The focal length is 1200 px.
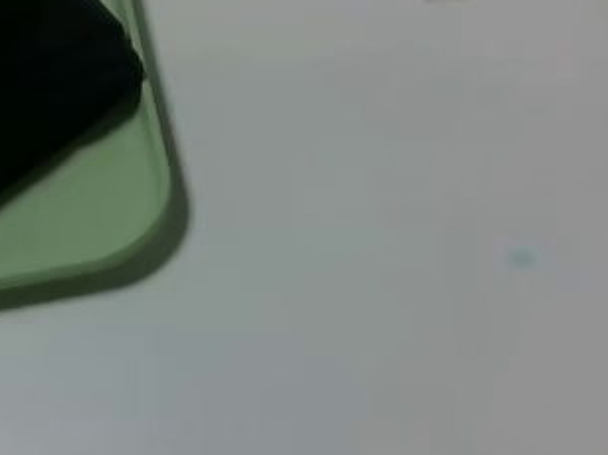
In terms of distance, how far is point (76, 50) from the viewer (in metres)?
0.44

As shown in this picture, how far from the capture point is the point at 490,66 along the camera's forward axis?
468 millimetres

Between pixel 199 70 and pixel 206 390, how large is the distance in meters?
0.14

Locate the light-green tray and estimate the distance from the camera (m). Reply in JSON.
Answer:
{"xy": [139, 210], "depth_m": 0.423}

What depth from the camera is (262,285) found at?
41.2 centimetres

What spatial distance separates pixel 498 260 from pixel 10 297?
0.548ft

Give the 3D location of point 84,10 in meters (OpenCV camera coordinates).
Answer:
(-0.082, -0.081, 0.448)

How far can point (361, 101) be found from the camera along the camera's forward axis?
0.46 meters

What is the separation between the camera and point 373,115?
45.3 cm

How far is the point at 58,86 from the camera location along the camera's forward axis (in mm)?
432

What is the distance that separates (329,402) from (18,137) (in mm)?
145

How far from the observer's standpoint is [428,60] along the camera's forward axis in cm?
46.9

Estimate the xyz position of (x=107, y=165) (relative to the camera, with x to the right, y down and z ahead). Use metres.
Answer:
(-0.071, -0.023, 0.434)

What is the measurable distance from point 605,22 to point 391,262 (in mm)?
138

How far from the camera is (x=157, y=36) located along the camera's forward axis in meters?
0.47
